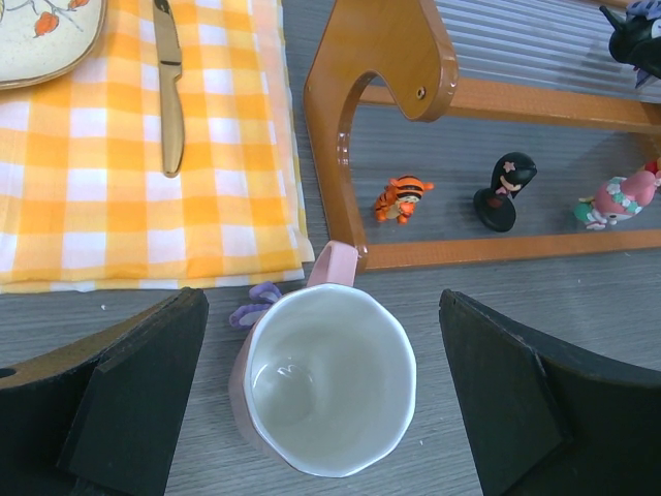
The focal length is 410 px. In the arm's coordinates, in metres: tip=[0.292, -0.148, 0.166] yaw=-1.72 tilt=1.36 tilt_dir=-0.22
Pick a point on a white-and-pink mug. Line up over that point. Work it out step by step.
White-and-pink mug: pixel (322, 381)
Where the gripper would land: (255, 369)
Gap right in the picture: about 0.044 m
Gap up in the picture: about -0.006 m
Picture right, in the arm's axes = (cos(yaw), sin(yaw)) = (cos(-1.72), sin(-1.72)) = (-0.149, -0.989)
Picture up, in the arm's axes = (-sin(yaw), cos(yaw)) = (0.989, -0.149)
Move = gap right * picture right + gap up * picture up = 0.044 * (-0.149, -0.989) + (-0.006) * (0.989, -0.149) = (-0.012, -0.043) m
Goal = tip + move = (0.292, -0.148) + (-0.012, -0.043) = (0.280, -0.191) m
Distance to move = sqrt((-0.012)^2 + (-0.043)^2) = 0.045 m
Lined up already (within 0.02 m)? 0.045 >= 0.02, so no
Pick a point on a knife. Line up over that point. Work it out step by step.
Knife: pixel (168, 49)
Where the gripper would land: (255, 369)
Gap right in the picture: about -0.100 m
Gap up in the picture: about 0.264 m
Picture right, in the arm's axes = (cos(yaw), sin(yaw)) = (cos(-1.72), sin(-1.72)) = (-0.149, -0.989)
Picture up, in the arm's axes = (-sin(yaw), cos(yaw)) = (0.989, -0.149)
Move = gap right * picture right + gap up * picture up = -0.100 * (-0.149, -0.989) + 0.264 * (0.989, -0.149) = (0.276, 0.060) m
Goal = tip + move = (0.292, -0.148) + (0.276, 0.060) = (0.568, -0.088) m
Distance to move = sqrt(0.276^2 + 0.060^2) = 0.282 m
Lined up already (within 0.02 m)? 0.282 >= 0.02, so no
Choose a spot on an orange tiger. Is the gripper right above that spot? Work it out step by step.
Orange tiger: pixel (396, 204)
Where the gripper would land: (255, 369)
Gap right in the picture: about 0.091 m
Gap up in the picture: about 0.123 m
Picture right, in the arm's axes = (cos(yaw), sin(yaw)) = (cos(-1.72), sin(-1.72)) = (-0.149, -0.989)
Picture up, in the arm's axes = (-sin(yaw), cos(yaw)) = (0.989, -0.149)
Move = gap right * picture right + gap up * picture up = 0.091 * (-0.149, -0.989) + 0.123 * (0.989, -0.149) = (0.108, -0.108) m
Goal = tip + move = (0.292, -0.148) + (0.108, -0.108) = (0.400, -0.256) m
Distance to move = sqrt(0.108^2 + (-0.108)^2) = 0.153 m
Lined up (within 0.02 m)? 0.153 >= 0.02, so no
